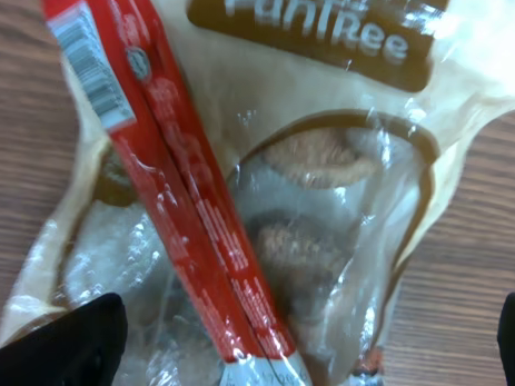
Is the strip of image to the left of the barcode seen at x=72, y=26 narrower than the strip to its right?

yes

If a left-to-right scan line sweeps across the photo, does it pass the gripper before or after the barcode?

after

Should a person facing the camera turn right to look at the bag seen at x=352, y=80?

no

